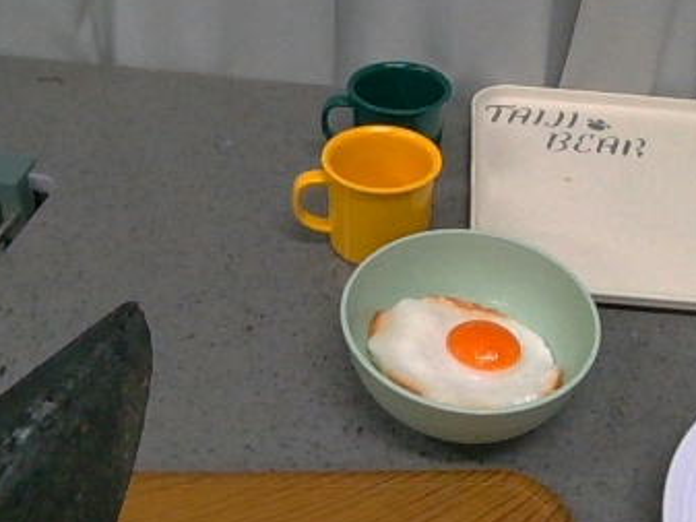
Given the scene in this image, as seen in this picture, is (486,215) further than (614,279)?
Yes

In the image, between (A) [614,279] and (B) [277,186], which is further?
(B) [277,186]

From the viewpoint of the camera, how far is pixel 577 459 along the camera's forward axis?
1.402ft

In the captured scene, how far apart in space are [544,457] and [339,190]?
197 mm

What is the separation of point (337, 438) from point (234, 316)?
11.3cm

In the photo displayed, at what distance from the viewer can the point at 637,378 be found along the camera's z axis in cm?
47.1

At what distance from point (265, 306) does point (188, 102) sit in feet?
0.95

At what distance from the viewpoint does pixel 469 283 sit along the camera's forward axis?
1.599 feet

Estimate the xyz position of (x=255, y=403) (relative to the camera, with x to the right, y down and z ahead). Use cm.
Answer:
(-4.9, 7.5, 45.4)

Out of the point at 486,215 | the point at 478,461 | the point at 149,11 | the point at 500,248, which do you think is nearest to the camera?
the point at 478,461

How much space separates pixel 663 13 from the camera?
0.66m

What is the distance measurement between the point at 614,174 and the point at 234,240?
0.975 ft

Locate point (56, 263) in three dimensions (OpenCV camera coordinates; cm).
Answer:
(-18.8, 0.0, 55.1)

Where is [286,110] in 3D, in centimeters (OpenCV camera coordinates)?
(-5.4, -13.2, 71.9)

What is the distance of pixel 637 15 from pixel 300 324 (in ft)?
1.29

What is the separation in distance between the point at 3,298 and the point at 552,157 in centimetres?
40.9

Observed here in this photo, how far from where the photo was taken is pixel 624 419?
1.470 ft

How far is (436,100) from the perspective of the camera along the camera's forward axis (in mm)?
607

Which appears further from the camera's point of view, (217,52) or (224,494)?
(217,52)

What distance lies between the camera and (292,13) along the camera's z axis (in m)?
0.71

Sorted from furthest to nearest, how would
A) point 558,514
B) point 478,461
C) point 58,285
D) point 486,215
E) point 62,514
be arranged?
1. point 486,215
2. point 58,285
3. point 478,461
4. point 558,514
5. point 62,514

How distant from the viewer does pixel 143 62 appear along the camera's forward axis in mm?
773

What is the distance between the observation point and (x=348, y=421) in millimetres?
444
